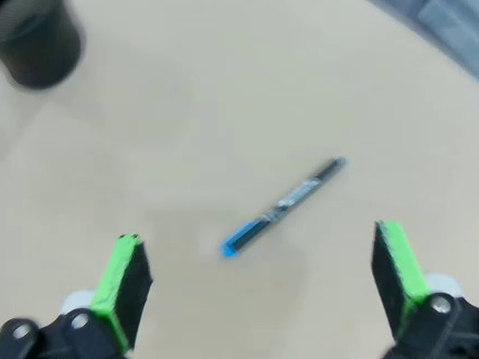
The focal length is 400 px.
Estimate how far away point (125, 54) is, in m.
0.34
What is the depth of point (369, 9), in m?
0.41
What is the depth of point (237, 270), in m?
0.32
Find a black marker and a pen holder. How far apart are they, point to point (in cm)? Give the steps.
Black marker: pixel (256, 225), depth: about 32.8 cm
Pen holder: pixel (16, 10), depth: about 29.2 cm
Gap across the image: about 27.8 cm
Depth gap = 32.8 - 29.2 = 3.6 cm
Distance = sqrt(gap across the image^2 + depth gap^2) = sqrt(27.8^2 + 3.6^2) = 28.0 cm
